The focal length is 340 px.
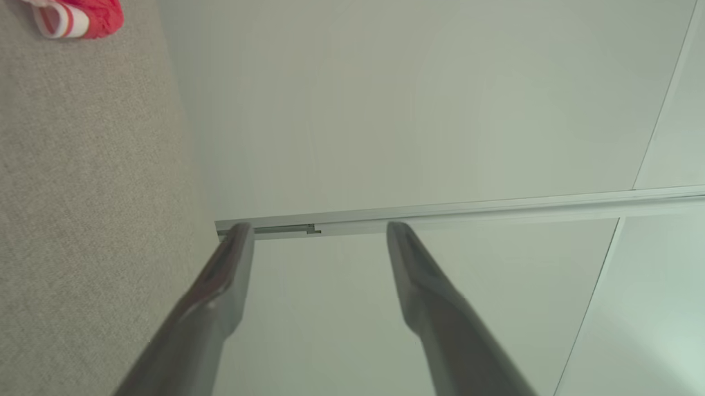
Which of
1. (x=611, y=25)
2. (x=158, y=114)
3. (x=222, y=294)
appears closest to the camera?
(x=222, y=294)

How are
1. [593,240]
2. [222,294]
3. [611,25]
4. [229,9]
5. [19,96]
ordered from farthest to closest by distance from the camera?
[593,240], [611,25], [229,9], [19,96], [222,294]

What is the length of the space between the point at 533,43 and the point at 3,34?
763 millimetres

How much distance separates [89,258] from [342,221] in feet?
2.117

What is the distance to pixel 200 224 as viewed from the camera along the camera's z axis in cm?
38.2

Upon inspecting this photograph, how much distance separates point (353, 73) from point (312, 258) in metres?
0.450

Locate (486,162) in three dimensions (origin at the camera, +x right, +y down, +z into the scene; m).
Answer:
(0.296, -0.077, 0.776)

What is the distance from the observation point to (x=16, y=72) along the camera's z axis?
0.476 ft

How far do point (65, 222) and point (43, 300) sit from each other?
4.2 centimetres

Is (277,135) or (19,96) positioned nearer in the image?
(19,96)

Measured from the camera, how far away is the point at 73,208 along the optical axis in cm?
17.5

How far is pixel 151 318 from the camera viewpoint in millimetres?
243

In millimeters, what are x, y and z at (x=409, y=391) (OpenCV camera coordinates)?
(188, 635, 1093)

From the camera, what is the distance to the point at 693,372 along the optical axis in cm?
123.9

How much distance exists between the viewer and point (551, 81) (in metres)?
0.707

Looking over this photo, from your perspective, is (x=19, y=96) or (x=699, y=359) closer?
(x=19, y=96)

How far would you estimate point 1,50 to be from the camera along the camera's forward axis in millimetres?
138

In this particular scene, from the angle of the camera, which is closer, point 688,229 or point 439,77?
point 439,77

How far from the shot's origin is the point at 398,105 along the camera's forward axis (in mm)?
698

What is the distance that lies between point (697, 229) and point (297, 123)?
1.092 metres

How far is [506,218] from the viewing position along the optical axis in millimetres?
847

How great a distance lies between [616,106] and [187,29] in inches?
34.47

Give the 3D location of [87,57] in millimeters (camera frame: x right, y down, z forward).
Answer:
(-167, -90, 200)
